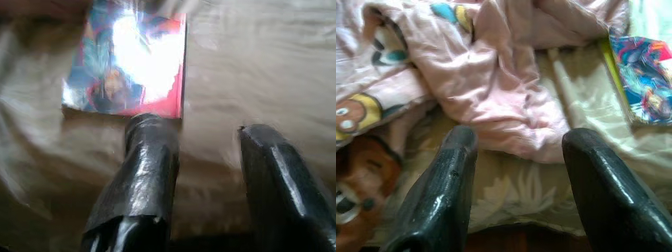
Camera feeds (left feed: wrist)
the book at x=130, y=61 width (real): 15 cm.
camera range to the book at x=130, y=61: 38 cm.
